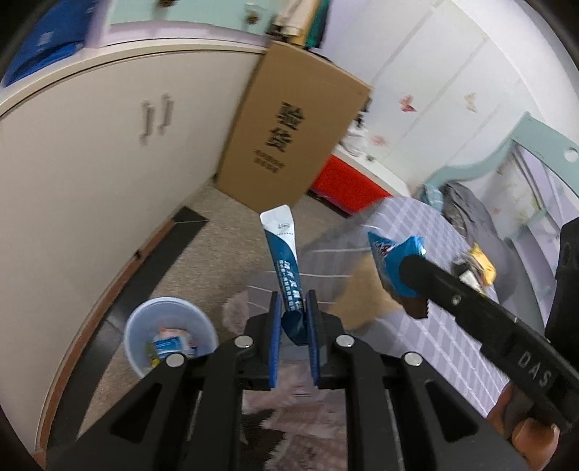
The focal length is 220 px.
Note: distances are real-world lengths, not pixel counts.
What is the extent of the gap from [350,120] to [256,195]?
0.629m

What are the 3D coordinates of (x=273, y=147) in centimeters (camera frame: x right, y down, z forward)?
(-8.4, -44.1, 97.4)

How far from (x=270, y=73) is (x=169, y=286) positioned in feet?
3.212

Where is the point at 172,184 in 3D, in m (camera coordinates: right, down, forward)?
(-0.475, -0.227, 0.772)

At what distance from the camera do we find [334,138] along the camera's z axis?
88.1 centimetres

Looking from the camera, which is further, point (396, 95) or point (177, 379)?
point (396, 95)

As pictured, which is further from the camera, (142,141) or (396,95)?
(396,95)

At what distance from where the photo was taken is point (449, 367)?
0.198 m

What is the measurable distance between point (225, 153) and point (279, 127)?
329 millimetres

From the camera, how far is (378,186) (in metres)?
1.372

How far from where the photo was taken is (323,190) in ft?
4.909

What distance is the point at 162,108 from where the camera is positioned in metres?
0.443

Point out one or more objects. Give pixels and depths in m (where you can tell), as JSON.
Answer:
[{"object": "tall cardboard box", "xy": [290, 130], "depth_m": 0.900}, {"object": "pale blue trash bin", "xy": [170, 335], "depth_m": 0.655}, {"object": "bed", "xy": [449, 314]}, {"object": "narrow blue-and-white sachet", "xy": [284, 261], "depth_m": 0.123}, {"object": "red box", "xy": [344, 181], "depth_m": 1.399}]

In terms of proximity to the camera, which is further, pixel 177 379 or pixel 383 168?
pixel 383 168

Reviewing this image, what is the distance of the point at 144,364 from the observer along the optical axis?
1.669ft

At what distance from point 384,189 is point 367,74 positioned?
834mm

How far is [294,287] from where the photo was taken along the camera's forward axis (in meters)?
0.118

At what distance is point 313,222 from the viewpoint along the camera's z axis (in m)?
1.429
